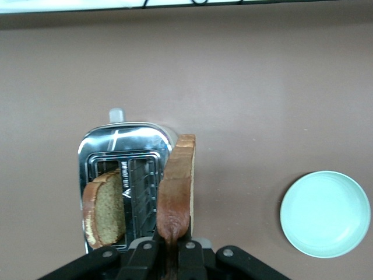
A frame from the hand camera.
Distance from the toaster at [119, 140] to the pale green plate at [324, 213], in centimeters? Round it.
They're about 49 cm apart.

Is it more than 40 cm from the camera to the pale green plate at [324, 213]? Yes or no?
yes

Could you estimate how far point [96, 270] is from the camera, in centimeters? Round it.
I'd estimate 10 cm.

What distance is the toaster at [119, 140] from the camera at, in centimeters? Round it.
Approximately 34 cm.

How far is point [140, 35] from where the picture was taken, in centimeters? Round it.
Depth: 52 cm.

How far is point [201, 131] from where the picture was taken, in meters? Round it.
Roughly 0.53 m from the viewpoint.

